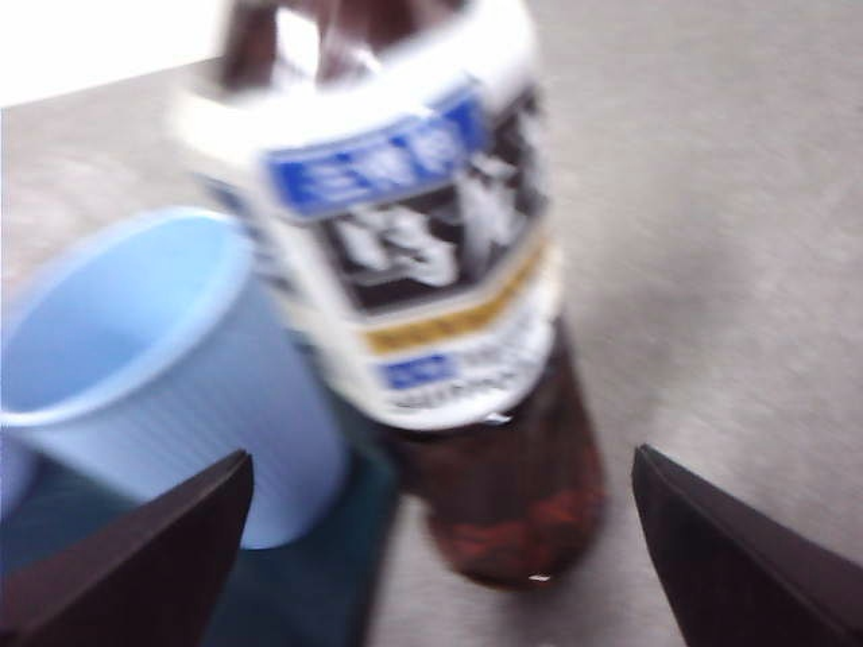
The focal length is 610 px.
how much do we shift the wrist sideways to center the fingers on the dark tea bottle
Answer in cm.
1.2 cm left
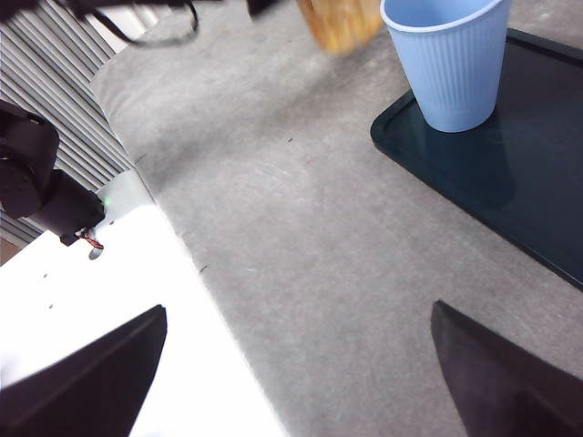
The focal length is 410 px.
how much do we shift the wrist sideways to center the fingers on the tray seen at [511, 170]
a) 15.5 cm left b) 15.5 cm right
b
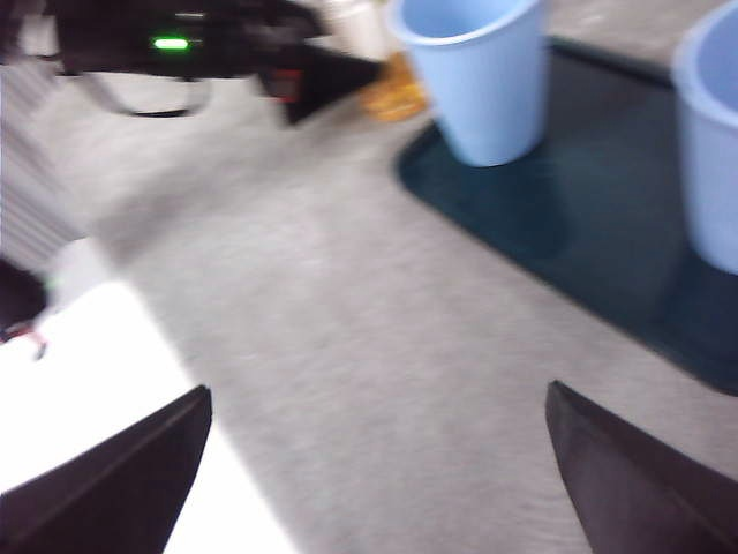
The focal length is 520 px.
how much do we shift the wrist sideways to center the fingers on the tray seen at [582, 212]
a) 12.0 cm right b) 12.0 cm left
a
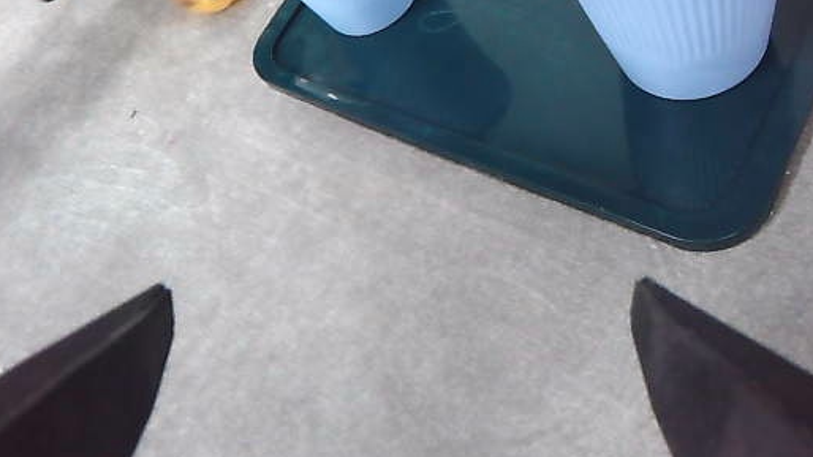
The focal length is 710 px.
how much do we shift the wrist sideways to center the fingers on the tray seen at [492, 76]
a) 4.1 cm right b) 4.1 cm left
a
